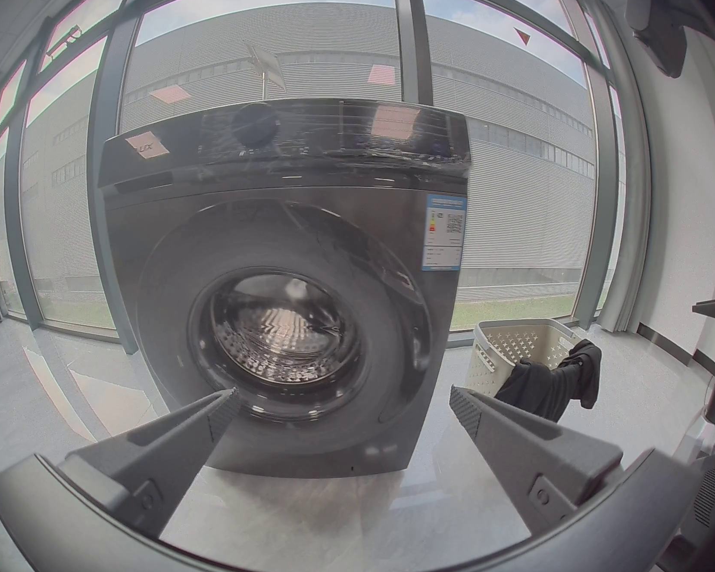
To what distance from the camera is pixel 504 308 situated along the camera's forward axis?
1188 millimetres

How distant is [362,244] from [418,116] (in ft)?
0.627

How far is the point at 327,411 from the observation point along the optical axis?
1.305 feet

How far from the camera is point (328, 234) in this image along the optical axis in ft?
0.942

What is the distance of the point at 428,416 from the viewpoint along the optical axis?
2.386ft

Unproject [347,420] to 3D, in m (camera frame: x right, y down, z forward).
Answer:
(-0.017, 0.271, 0.412)

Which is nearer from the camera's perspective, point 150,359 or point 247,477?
point 150,359

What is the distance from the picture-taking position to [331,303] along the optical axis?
338 mm

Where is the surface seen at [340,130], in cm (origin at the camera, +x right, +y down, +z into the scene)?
(-1.8, -19.0, 23.8)

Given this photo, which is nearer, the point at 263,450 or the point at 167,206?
the point at 167,206

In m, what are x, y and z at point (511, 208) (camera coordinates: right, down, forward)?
(0.801, -0.390, 0.994)

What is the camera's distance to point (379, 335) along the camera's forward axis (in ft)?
1.162

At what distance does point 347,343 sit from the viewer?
371 millimetres

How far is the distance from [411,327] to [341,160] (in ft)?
0.872

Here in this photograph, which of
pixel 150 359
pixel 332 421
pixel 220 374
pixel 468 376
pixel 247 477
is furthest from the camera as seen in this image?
pixel 468 376

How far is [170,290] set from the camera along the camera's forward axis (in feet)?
0.847

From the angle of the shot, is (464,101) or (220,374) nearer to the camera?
(220,374)

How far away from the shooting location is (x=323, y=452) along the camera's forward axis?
44.3 centimetres

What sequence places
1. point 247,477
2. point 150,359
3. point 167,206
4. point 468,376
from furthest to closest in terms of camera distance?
point 468,376 > point 247,477 > point 150,359 > point 167,206

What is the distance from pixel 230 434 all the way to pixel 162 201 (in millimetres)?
482

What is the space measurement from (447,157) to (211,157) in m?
0.306

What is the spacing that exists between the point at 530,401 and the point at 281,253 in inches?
25.22

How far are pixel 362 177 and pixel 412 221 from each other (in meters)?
0.088
